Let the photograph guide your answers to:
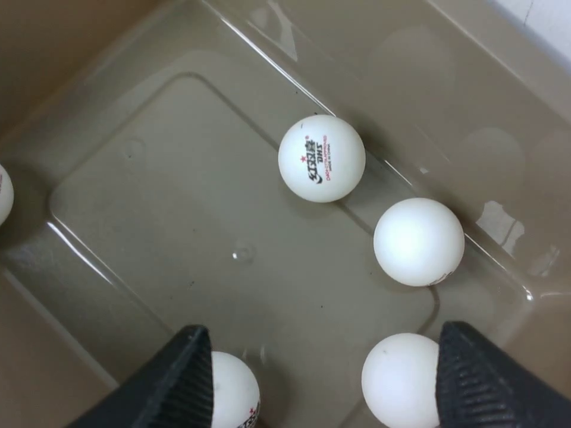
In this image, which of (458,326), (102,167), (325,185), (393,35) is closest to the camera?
(458,326)

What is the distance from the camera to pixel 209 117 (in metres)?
0.276

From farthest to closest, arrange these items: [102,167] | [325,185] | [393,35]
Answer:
[102,167] → [325,185] → [393,35]

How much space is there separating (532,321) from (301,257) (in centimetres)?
11.4

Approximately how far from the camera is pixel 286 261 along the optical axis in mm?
260

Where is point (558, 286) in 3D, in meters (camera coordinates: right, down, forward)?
(0.128, 0.034, 0.249)

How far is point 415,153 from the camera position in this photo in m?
0.258

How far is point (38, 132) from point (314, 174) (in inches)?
5.55

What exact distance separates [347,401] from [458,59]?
0.155 meters

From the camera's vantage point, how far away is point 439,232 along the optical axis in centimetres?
22.6

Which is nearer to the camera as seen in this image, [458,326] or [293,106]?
[458,326]

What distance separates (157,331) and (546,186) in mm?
179

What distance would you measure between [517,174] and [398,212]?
0.051m

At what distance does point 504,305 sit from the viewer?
0.258 meters

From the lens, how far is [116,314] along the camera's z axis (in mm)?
253

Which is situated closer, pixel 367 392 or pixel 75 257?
pixel 367 392

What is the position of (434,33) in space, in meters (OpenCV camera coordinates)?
(0.053, -0.065, 0.193)

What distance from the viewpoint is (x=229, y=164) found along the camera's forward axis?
271 millimetres

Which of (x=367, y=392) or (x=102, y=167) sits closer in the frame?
(x=367, y=392)

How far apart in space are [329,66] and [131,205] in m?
0.116

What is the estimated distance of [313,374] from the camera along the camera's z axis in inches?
9.78

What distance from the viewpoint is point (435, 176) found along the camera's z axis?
0.853ft

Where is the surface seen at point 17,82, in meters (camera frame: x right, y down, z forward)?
(-0.129, -0.063, 0.268)
